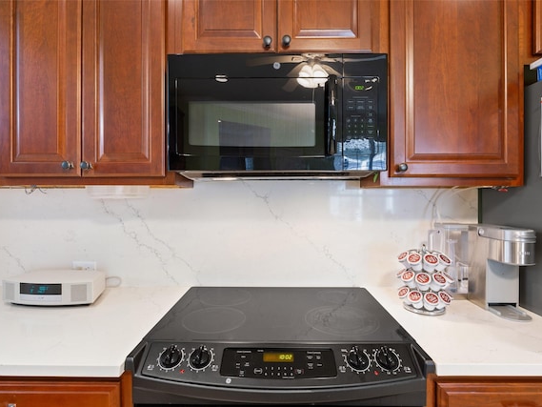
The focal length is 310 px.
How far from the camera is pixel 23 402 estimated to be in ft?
2.77

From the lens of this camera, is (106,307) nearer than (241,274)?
Yes

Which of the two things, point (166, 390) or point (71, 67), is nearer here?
point (166, 390)

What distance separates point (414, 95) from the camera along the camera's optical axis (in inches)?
43.2

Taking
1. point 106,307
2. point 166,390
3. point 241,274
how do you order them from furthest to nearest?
point 241,274 > point 106,307 > point 166,390

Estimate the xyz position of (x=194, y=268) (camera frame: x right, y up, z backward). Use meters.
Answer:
(-0.36, -0.31, -1.46)

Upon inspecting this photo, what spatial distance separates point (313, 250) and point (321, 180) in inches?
12.9

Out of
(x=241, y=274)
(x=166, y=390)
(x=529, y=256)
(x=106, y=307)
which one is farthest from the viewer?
(x=241, y=274)

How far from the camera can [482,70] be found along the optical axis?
1.09 meters

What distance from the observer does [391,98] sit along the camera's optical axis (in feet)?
3.61

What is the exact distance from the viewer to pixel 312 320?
1075 mm

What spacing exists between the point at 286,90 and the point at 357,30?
35 cm

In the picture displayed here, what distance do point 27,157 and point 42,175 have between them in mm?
83

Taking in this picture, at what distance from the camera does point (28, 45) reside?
1.14m

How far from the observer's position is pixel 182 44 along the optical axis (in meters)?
1.13

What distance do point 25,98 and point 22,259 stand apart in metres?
0.78

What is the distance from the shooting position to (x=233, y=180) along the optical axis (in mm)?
1426

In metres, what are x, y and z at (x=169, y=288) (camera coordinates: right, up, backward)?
(-0.47, -0.40, -1.45)

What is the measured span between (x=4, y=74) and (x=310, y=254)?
1.39 metres

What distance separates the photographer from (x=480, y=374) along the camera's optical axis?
2.65 ft

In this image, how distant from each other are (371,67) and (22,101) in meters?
1.26

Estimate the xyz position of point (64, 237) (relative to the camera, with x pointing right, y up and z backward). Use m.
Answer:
(-0.97, -0.16, -1.47)

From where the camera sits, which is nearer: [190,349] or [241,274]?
[190,349]
